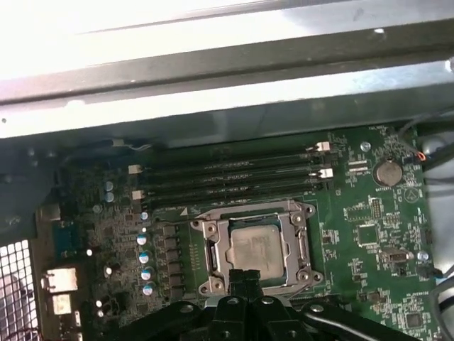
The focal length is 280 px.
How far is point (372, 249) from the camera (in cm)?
23.0
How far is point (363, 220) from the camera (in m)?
0.230
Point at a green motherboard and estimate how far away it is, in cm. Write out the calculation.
Location: (320, 209)
Opposite edges: (57, 257), (430, 231)
Size in pixels = √((430 − 57)² + (257 − 231)²) = 374 px
Real size ≈ 30.2 cm
Depth = focal length × real size / size in pixels = 280 × 30.2 / 374 = 22.6 cm
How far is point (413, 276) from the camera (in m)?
0.229
